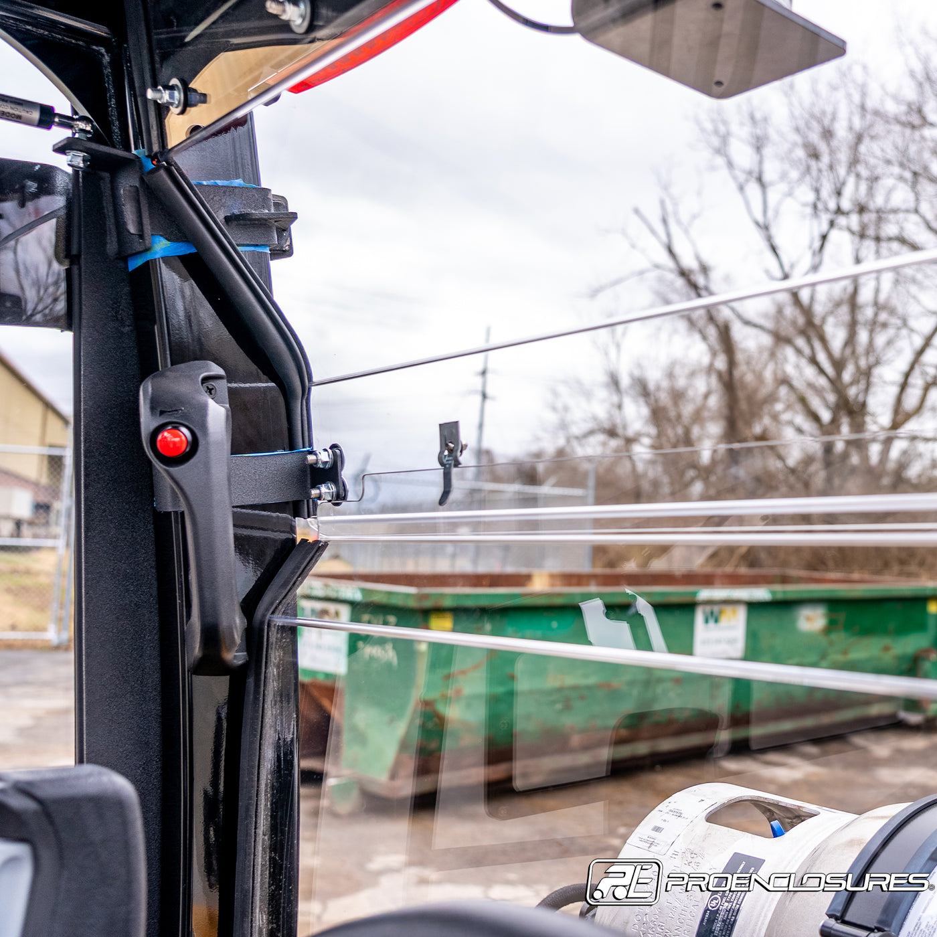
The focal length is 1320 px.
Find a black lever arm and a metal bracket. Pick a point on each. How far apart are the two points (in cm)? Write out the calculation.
Black lever arm: pixel (201, 496), depth ≈ 91.0 cm
Metal bracket: pixel (274, 479), depth ≈ 98.7 cm
Gap in the image plane ≈ 4.1 cm
Depth gap = 98.7 − 91.0 = 7.7 cm
Total distance = √(gap in the image plane² + depth gap²) = √(4.1² + 7.7²) = 8.7 cm
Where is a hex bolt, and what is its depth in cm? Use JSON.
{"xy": [176, 96], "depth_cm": 94.1}
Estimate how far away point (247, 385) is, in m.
1.033
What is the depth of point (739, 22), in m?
0.812
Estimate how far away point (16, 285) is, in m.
1.010
